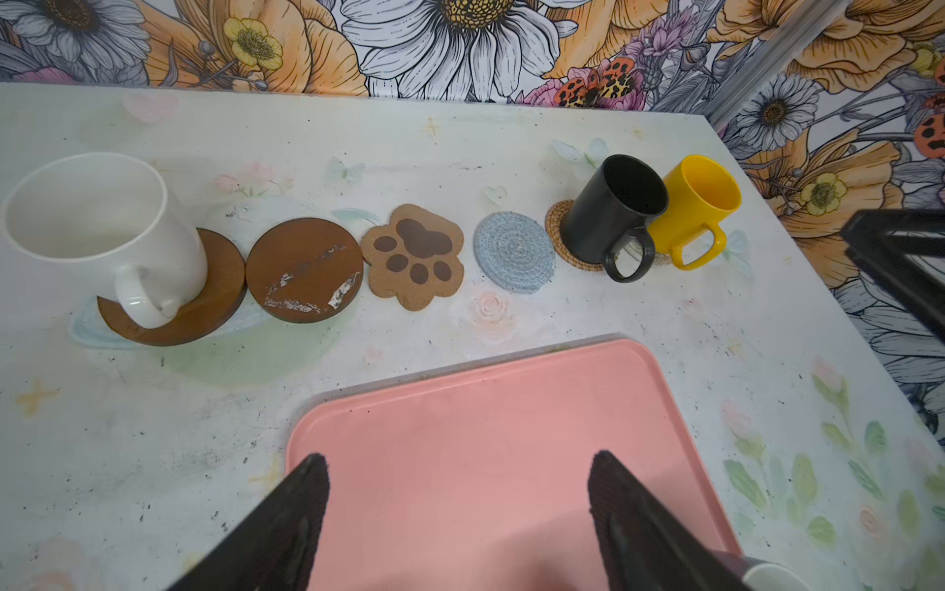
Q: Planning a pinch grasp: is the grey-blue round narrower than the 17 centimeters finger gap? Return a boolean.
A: True
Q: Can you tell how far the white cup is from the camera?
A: 25.0 centimeters
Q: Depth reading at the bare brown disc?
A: 33.1 centimeters
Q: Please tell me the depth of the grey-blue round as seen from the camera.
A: 40.6 centimeters
